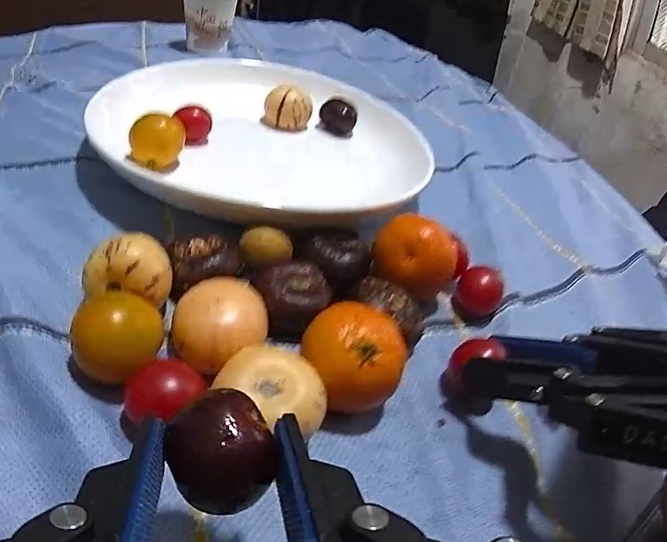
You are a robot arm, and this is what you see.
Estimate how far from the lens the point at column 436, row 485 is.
It's 184 mm away.
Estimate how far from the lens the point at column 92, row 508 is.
The camera is 68 mm from the point at column 92, row 508.
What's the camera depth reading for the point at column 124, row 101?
Somewhere near 330 mm.
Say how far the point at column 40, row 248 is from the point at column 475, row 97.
603 mm
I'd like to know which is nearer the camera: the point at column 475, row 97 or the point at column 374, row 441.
It's the point at column 374, row 441.
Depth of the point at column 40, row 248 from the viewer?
Maybe 221 mm.
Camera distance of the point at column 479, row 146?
About 496 mm from the camera.
